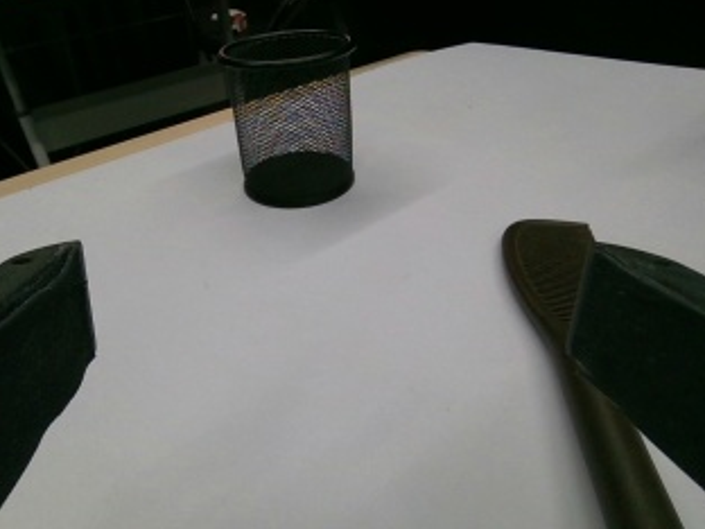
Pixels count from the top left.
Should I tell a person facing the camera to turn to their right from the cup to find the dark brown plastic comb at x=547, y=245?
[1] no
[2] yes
1
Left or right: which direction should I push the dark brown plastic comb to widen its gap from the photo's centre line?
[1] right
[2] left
1
